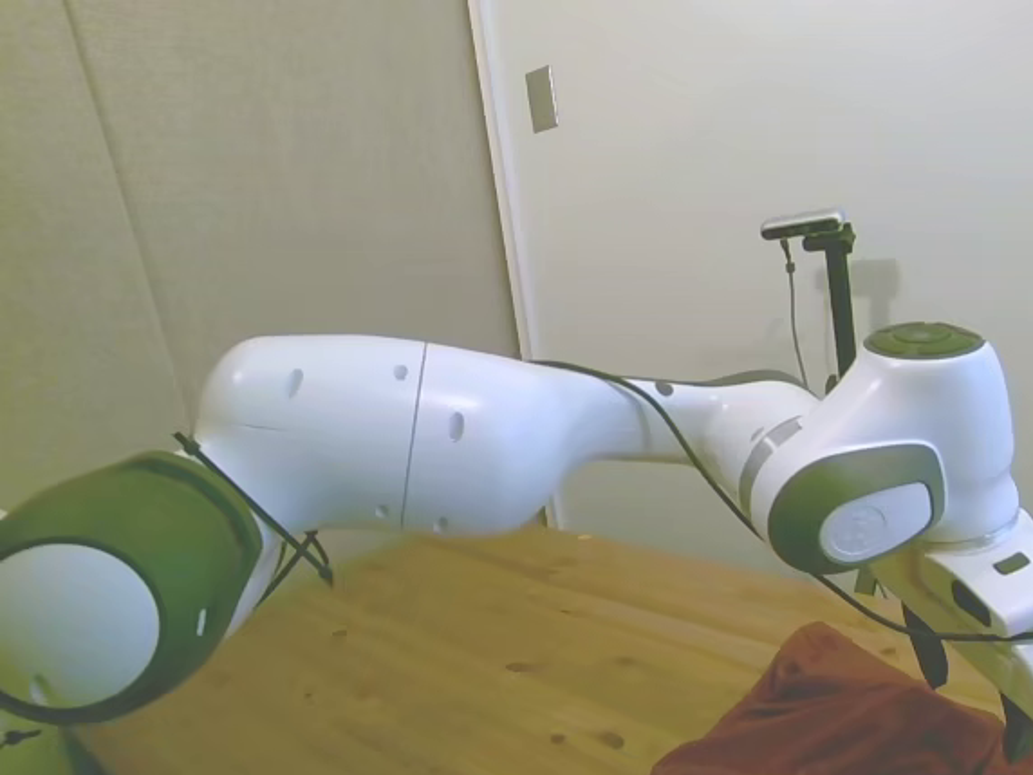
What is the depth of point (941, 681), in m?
0.63
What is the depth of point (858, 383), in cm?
44.5
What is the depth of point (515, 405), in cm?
37.6
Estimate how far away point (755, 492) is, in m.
0.46
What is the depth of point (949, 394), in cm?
42.4
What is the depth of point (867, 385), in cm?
44.0
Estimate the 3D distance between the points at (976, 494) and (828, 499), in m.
0.11
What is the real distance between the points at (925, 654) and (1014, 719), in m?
0.10
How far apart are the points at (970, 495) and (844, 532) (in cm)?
9.4
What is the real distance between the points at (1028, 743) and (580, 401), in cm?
42.6
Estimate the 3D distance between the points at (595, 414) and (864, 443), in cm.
16.7
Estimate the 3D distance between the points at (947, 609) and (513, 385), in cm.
37.2
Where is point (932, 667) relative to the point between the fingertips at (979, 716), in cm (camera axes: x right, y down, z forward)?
-2.6, -3.2, 2.5
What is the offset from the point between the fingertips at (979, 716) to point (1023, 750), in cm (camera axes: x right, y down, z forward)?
0.4, 0.5, -5.2
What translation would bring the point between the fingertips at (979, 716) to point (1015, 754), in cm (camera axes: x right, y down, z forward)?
-0.2, 0.8, -5.2
